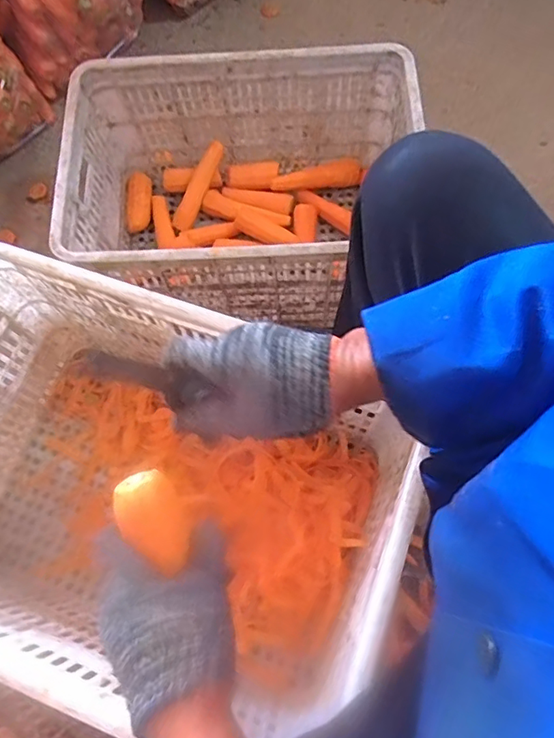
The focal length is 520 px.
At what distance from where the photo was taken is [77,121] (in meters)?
0.805

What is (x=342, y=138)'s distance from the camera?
0.967m

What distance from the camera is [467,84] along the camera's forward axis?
1.134m

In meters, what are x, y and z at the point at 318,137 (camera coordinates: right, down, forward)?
(0.077, -0.434, 0.972)

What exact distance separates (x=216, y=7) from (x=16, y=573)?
51.50 inches

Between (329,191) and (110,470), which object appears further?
(329,191)

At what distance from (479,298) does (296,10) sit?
4.075ft

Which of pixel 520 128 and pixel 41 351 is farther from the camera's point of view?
pixel 520 128

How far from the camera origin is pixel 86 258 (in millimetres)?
691

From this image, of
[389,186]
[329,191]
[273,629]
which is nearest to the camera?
[389,186]

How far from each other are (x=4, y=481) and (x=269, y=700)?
53.6cm

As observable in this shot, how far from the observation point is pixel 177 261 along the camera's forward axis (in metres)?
0.712

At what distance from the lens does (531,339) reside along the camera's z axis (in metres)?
0.317

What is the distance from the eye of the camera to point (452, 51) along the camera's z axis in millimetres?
1211

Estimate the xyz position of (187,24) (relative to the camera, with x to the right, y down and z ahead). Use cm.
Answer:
(-21.5, -83.4, 125.3)

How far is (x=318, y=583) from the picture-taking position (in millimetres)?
743

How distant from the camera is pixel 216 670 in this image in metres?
0.307

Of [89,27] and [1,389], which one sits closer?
[1,389]

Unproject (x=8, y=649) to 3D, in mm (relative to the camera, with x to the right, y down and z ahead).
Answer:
(-272, 284, 525)

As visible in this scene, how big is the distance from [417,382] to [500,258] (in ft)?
0.341

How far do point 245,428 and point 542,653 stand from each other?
21.1cm

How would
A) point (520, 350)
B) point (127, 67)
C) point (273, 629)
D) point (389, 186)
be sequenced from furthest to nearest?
point (127, 67) > point (273, 629) > point (389, 186) > point (520, 350)

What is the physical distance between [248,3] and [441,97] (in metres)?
0.551
